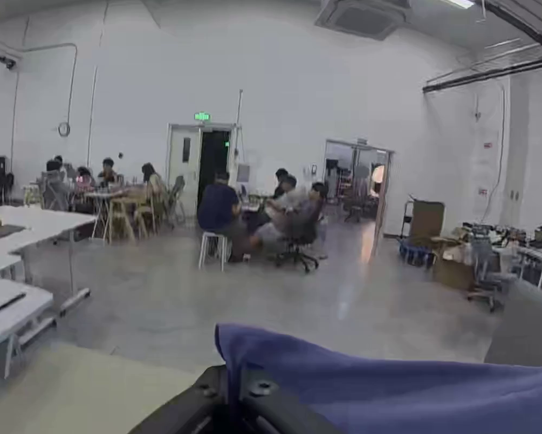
Measured from the camera, the point at (399, 228) is 23.5 feet away.
The point at (283, 325) lies at a distance from the point at (116, 19) of about 24.5 feet.
Comparing the point at (426, 76) with the point at (198, 361), the object at greater depth is the point at (426, 76).
Relative to the camera, the point at (283, 325) sits at a depth of 8.7 feet.
